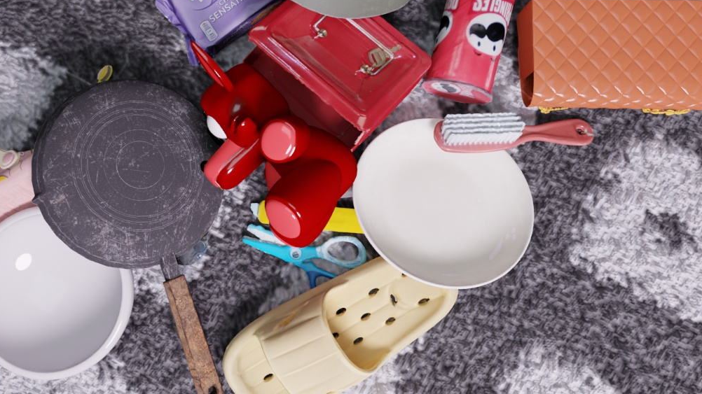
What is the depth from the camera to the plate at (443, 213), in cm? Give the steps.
Opposite edges: (353, 203), (532, 203)
Real span across the view ≈ 18.2 cm
Apparent span = 532 - 353 = 179 px
Focal length ≈ 640 px
Depth = focal length * real span / apparent span = 640 * 18.2 / 179 = 65.1 cm
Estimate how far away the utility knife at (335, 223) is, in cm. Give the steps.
Opposite edges: (252, 212), (358, 221)
Real span across the view ≈ 11.5 cm
Apparent span = sqrt((358 - 252)^2 + (221 - 212)^2) = 106 px
Depth = focal length * real span / apparent span = 640 * 11.5 / 106 = 69.4 cm
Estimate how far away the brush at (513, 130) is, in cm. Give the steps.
Opposite edges: (433, 135), (592, 128)
Real span across the view ≈ 16.3 cm
Apparent span = sqrt((592 - 433)^2 + (135 - 128)^2) = 159 px
Depth = focal length * real span / apparent span = 640 * 16.3 / 159 = 65.6 cm
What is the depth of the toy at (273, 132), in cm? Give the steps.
Opposite edges: (191, 44), (351, 182)
Real span across the view ≈ 20.7 cm
Apparent span = sqrt((351 - 191)^2 + (182 - 44)^2) = 211 px
Depth = focal length * real span / apparent span = 640 * 20.7 / 211 = 62.8 cm
